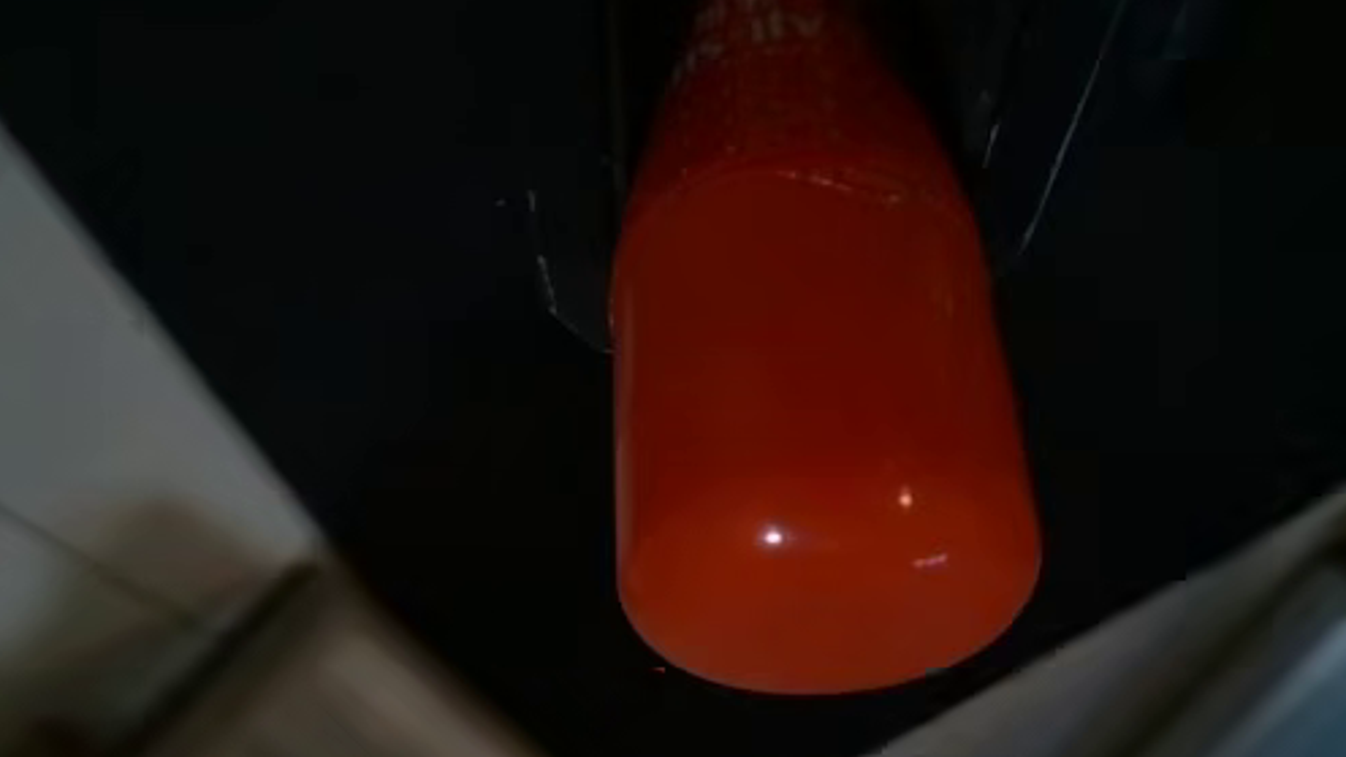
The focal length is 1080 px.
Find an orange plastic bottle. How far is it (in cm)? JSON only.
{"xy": [831, 533], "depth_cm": 6.2}
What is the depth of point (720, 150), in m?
0.067
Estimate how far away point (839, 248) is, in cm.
6.4
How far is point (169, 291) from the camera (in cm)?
67.5
